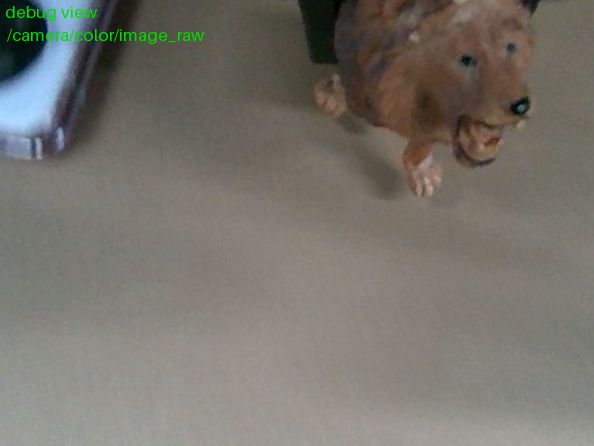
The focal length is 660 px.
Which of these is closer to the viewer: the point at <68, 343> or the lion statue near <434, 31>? lion statue near <434, 31>
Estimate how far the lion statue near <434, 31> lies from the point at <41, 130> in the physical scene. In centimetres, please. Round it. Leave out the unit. 10
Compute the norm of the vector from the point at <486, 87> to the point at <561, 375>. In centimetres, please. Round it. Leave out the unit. 9
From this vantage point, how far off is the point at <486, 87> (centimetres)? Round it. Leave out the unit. 11
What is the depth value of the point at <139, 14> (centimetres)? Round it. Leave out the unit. 18
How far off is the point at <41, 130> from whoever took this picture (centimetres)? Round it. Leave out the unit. 16
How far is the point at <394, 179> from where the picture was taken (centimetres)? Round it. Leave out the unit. 17
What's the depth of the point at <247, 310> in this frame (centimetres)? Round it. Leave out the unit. 16
